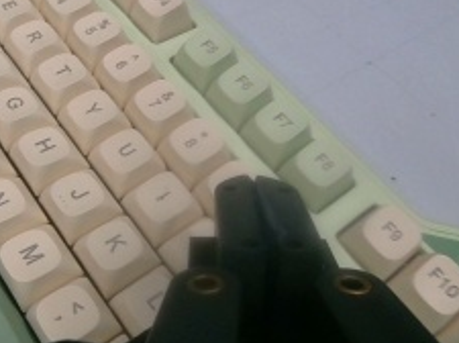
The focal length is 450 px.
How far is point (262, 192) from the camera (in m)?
0.095
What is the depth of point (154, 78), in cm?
14.8
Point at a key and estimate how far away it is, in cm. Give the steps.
Location: (121, 172)
Edges: (102, 177), (149, 145)
Apparent span = √((149 - 102)² + (177 - 145)²) = 57 px
Actual span ≈ 1.7 cm
Distance = focal length × actual span / apparent span = 450 × 1.7 / 57 = 13.4 cm
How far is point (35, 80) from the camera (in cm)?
14.5
